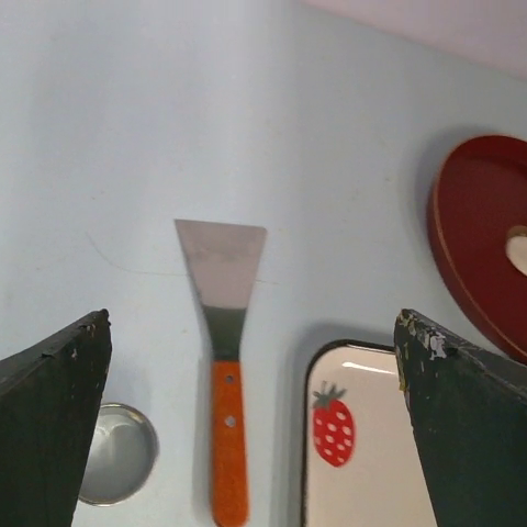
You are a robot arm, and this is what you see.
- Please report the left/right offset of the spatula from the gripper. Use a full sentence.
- Laterally, the spatula lies away from the gripper tips by 2.7 cm left.
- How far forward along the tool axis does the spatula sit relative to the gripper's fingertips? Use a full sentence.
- Looking down the gripper's axis, the fingertips are behind the spatula by 19.6 cm.
